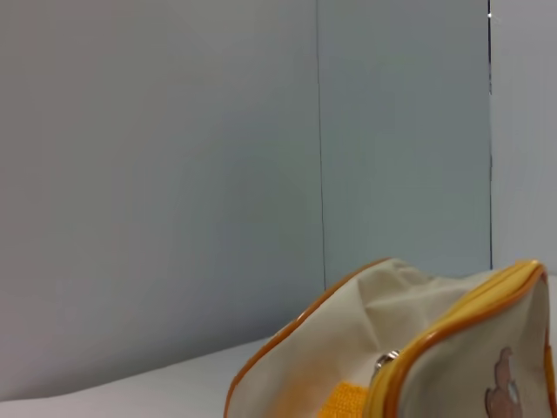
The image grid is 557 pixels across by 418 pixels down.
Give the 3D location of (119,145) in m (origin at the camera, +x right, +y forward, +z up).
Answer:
(-0.145, 0.504, 0.062)

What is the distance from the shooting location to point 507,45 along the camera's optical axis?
0.91 meters

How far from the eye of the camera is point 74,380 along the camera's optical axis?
0.48 m

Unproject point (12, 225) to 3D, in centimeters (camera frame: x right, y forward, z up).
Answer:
(-21.7, 44.7, -1.2)

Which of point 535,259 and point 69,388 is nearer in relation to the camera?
point 69,388

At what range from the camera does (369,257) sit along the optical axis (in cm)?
74.0

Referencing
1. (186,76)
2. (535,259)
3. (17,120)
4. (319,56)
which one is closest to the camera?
(17,120)

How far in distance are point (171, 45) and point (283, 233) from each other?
0.806 ft

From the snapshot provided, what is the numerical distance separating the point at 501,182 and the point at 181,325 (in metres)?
0.65

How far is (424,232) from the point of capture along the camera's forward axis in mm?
826

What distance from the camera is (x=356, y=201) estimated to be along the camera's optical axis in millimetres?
722

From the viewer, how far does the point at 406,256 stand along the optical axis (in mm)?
796

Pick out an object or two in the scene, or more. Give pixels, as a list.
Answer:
- bag (347, 340)

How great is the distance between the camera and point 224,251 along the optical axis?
1.909 feet

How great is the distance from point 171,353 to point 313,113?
0.33 metres

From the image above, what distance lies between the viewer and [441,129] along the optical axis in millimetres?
853

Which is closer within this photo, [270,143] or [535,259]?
[270,143]

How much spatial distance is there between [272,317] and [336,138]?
24.6 centimetres
